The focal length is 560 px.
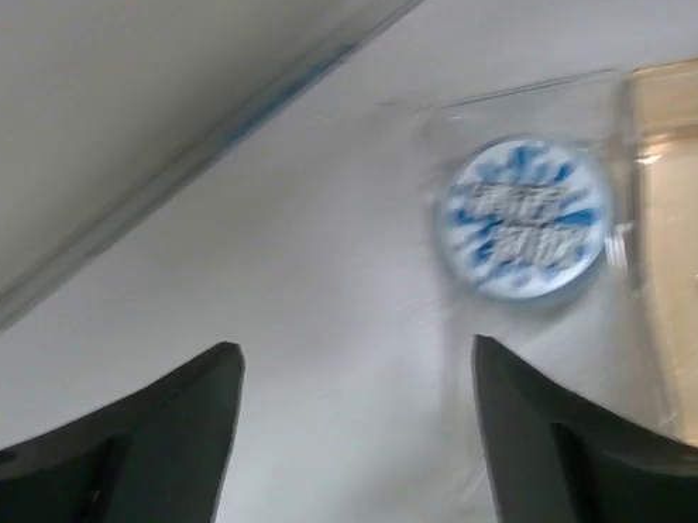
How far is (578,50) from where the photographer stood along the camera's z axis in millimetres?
270

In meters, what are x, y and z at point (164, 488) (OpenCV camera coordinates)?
(-0.032, 0.039, 0.096)

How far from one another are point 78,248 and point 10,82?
0.448 feet

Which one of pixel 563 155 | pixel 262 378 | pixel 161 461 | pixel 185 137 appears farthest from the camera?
pixel 185 137

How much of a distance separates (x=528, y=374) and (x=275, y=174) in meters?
0.225

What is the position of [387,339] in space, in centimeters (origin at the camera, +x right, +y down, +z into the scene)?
(2.0, 4.0, 28.5)

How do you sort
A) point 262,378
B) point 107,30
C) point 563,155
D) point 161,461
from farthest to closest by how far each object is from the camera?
1. point 262,378
2. point 107,30
3. point 563,155
4. point 161,461

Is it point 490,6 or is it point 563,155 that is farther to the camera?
point 490,6

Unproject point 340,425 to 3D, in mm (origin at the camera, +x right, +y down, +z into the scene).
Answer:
(-4, 85, 287)

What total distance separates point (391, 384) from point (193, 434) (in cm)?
18.0

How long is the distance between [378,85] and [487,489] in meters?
0.214

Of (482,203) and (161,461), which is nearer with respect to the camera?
(161,461)

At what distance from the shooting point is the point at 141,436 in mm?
88

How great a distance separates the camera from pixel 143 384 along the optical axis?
12.66 inches

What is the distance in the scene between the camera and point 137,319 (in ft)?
1.072

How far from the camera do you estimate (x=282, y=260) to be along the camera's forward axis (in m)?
0.305

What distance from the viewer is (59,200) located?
1.016ft

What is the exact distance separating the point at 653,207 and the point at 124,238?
0.286 metres

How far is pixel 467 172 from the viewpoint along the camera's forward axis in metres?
0.206

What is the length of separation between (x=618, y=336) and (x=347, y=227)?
0.144 meters

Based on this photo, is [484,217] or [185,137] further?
[185,137]

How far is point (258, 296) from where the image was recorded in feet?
1.006

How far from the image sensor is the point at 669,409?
0.242 metres
